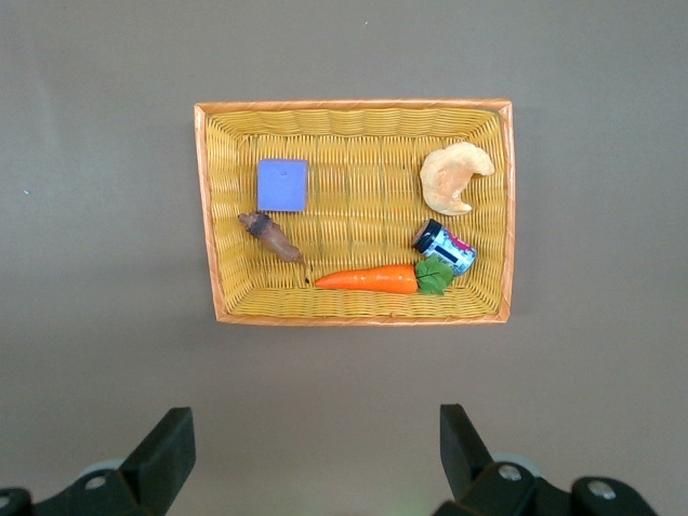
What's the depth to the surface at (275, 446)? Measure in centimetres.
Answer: 64.8 centimetres
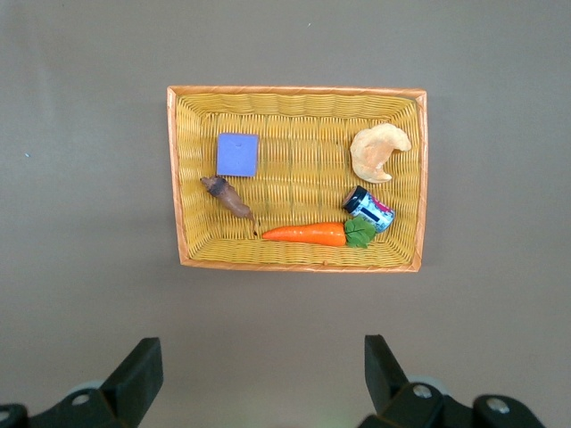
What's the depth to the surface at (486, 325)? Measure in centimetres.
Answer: 62.5 centimetres
